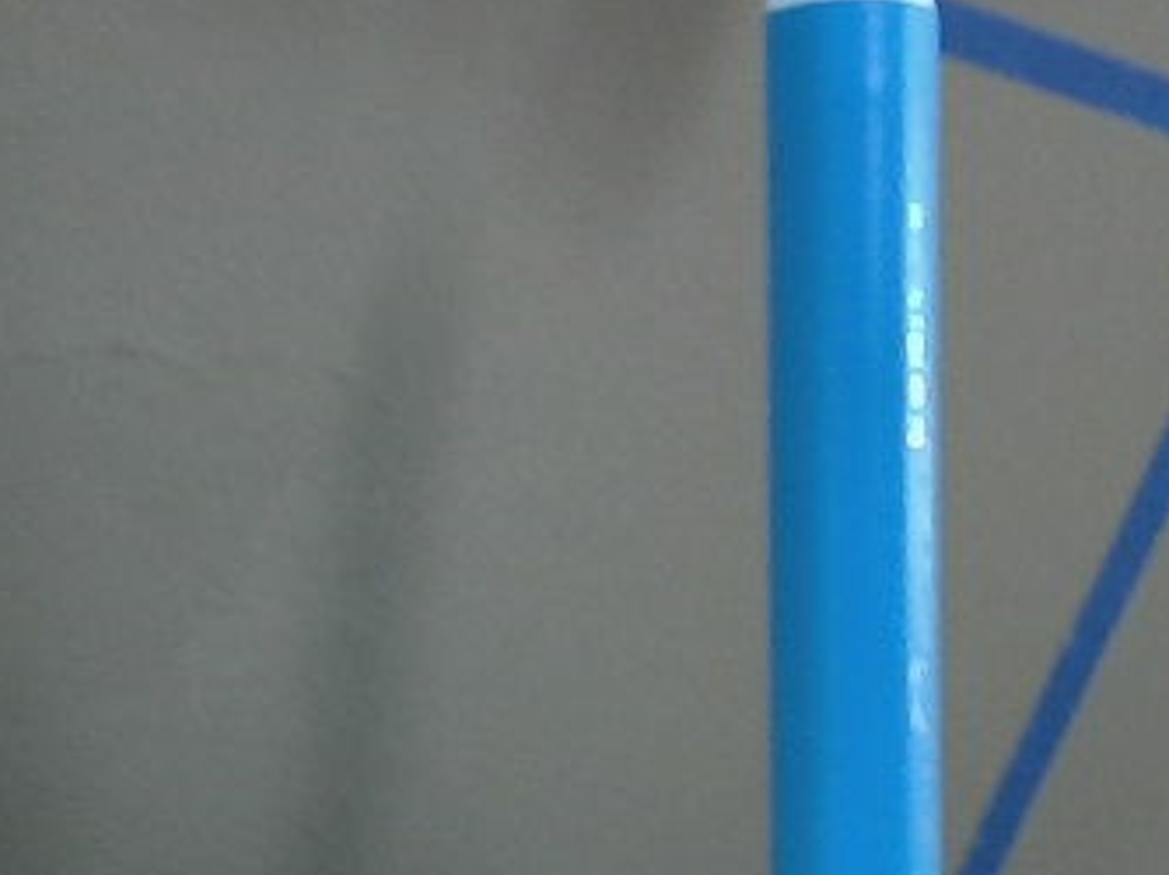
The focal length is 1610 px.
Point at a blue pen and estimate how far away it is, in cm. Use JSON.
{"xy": [845, 19], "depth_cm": 13.1}
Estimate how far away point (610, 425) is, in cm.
28.8
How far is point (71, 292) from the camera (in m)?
0.255
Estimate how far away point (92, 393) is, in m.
0.260
